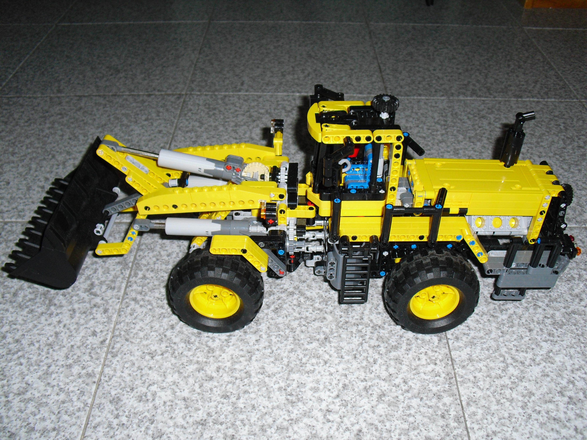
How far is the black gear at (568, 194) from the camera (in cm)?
53.6
